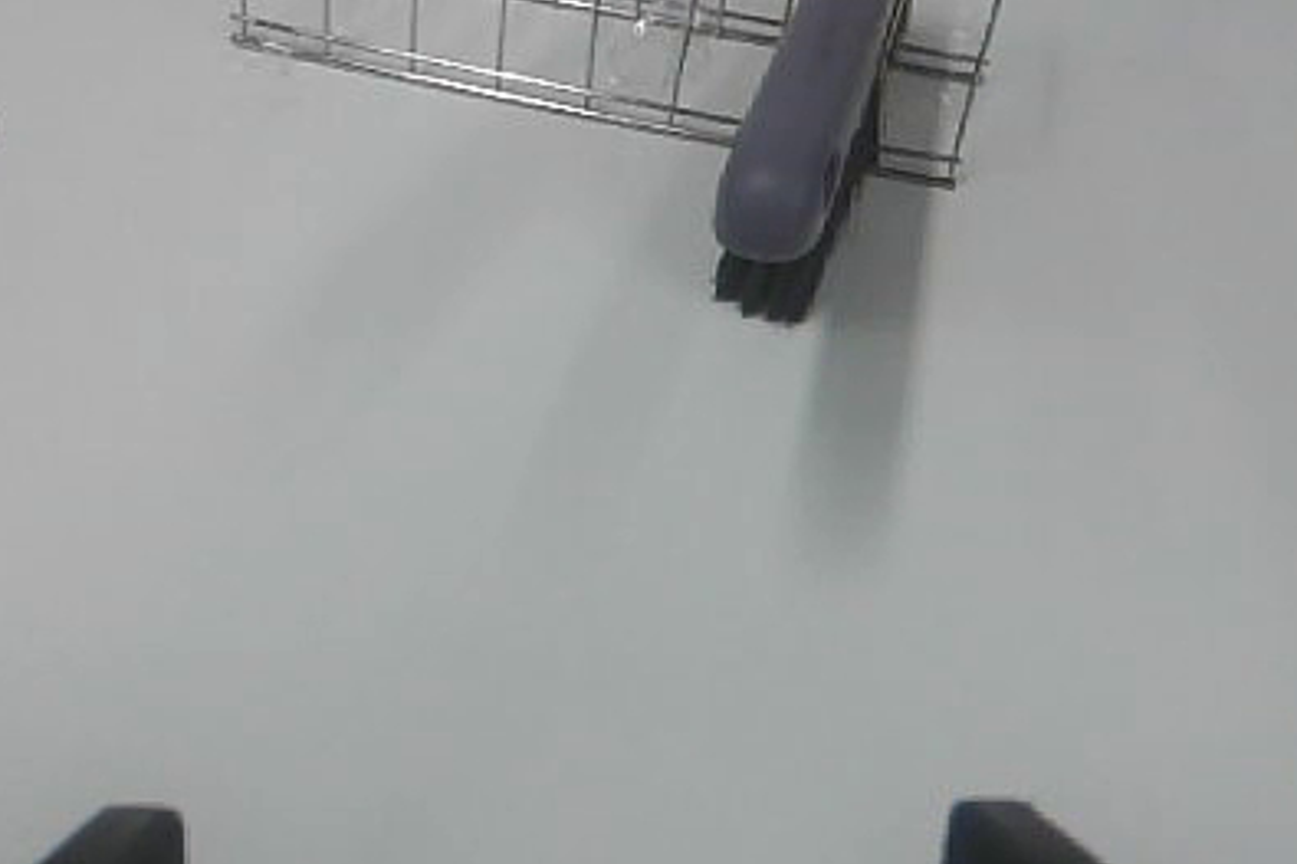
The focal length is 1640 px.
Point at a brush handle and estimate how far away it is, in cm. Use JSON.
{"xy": [789, 162], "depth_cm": 40.9}
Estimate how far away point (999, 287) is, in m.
0.589
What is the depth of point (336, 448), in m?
0.511
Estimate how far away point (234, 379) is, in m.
0.529
